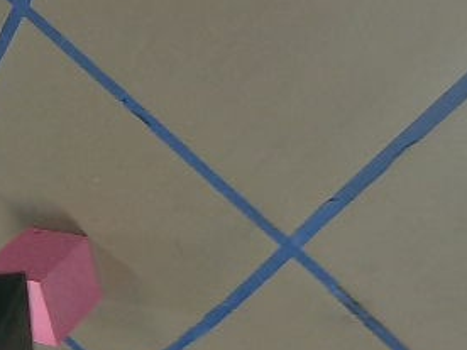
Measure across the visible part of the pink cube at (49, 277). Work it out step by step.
Physical size ≈ 7.5 cm
Edges: (14, 239), (84, 315)
Size in the image = √((84 - 14)² + (315 - 239)²) = 103 px
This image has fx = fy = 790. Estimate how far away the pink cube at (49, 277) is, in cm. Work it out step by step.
Depth = focal length × physical size / size in the image = 790 × 7.5 / 103 = 57.5 cm
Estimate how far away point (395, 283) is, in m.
0.476
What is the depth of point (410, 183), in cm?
44.3
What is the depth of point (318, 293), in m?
0.505
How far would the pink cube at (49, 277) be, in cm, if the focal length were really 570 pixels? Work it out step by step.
Depth = focal length × physical size / size in the image = 570 × 7.5 / 103 = 41.5 cm
